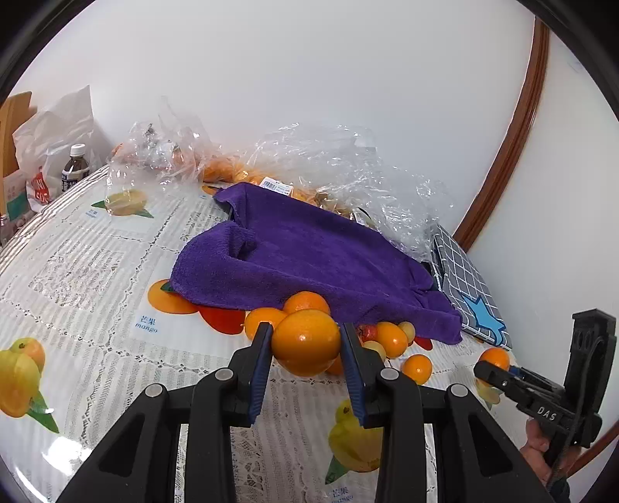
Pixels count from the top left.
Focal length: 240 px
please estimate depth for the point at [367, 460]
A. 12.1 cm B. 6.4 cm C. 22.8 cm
A
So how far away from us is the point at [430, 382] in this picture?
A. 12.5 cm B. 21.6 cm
B
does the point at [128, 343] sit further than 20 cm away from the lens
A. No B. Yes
A
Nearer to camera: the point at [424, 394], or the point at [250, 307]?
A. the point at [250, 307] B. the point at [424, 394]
B
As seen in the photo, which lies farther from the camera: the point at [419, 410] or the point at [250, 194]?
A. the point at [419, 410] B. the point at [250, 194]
B
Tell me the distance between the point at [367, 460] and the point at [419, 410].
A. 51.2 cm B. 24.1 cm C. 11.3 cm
C
